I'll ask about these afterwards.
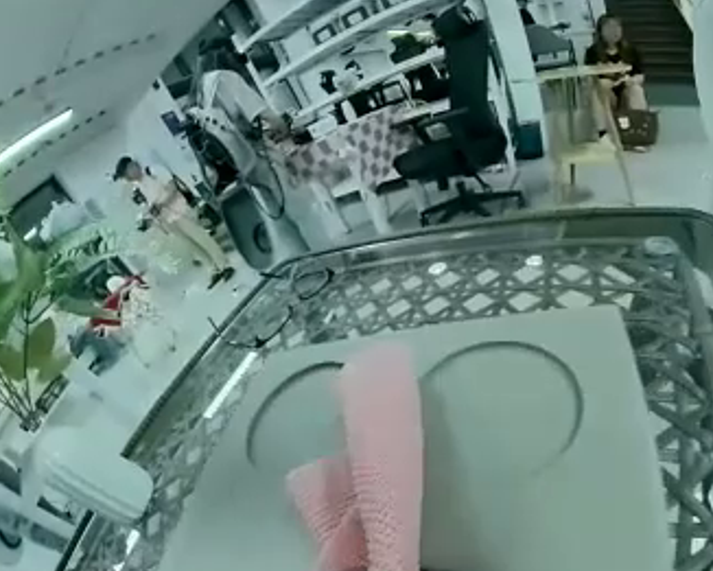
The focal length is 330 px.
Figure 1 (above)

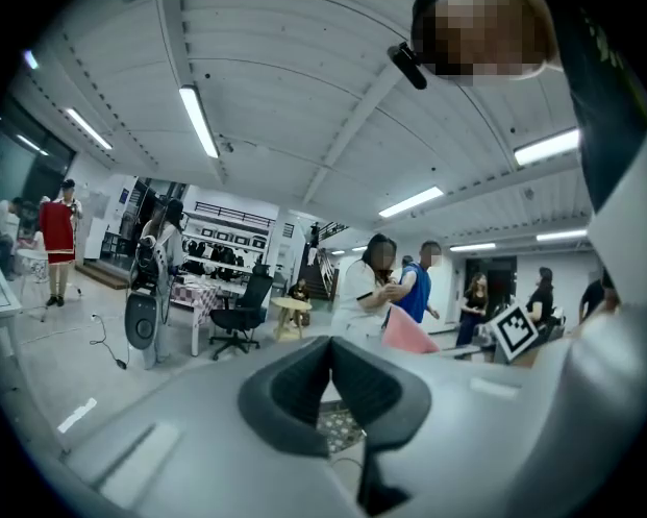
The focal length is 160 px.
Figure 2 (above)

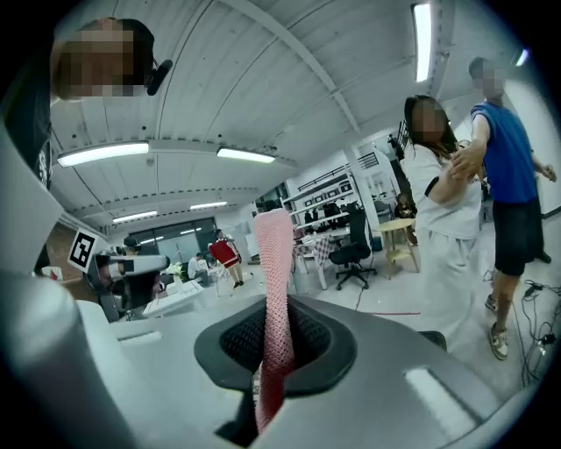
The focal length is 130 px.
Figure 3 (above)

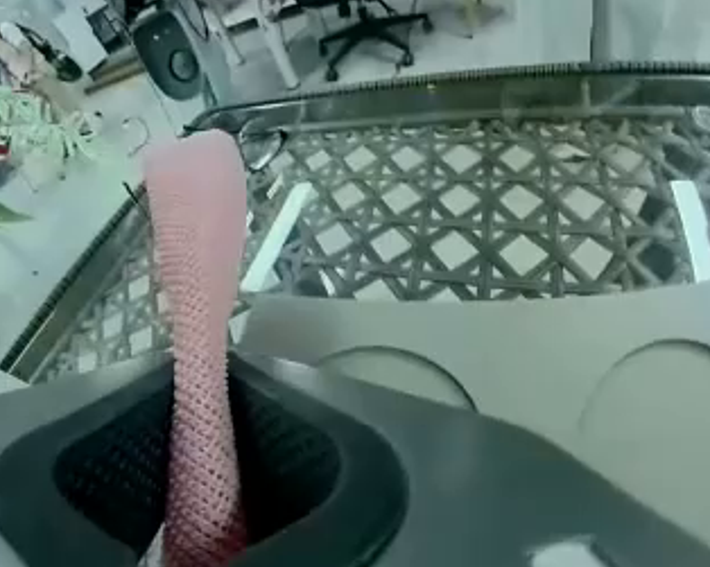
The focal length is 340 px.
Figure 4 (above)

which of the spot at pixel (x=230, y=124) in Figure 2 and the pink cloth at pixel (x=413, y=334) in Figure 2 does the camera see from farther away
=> the spot at pixel (x=230, y=124) in Figure 2
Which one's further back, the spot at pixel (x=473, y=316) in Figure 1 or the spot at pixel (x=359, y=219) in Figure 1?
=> the spot at pixel (x=359, y=219) in Figure 1
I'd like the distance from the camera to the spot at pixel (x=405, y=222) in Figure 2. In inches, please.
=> roughly 144.8 in
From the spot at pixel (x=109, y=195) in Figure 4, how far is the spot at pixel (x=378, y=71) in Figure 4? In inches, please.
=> roughly 66.9 in
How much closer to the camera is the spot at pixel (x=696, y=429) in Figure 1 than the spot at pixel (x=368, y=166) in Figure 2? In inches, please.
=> 78.8 in
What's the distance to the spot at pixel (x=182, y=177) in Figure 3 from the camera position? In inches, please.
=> roughly 97.7 in
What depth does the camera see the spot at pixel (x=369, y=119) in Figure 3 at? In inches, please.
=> roughly 83.8 in
